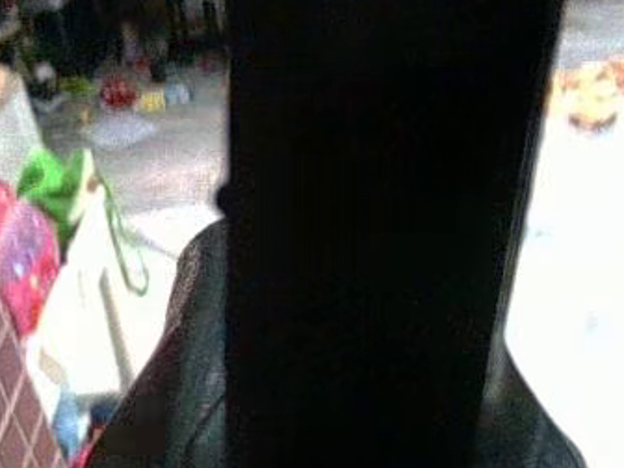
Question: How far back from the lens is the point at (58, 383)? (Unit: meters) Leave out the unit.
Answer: 0.839

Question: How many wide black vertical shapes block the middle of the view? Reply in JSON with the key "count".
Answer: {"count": 1}

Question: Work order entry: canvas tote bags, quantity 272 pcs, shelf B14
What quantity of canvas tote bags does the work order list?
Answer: 272 pcs

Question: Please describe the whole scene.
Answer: A wide black vertical shape covers the middle of the view, with dark, curved parts flaring out on both sides at the bottom. To the left are a white bag-like item with green on it, something bright pink, and a floor with small colorful items farther back. The right side is a very bright white surface with something orange near the top.

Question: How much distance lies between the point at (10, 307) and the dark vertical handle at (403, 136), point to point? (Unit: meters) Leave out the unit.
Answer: 0.809

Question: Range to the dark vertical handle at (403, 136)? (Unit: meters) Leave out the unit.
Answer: 0.050

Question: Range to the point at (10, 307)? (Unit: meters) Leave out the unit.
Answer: 0.784

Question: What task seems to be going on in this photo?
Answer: Unclear; a dark object blocks the view

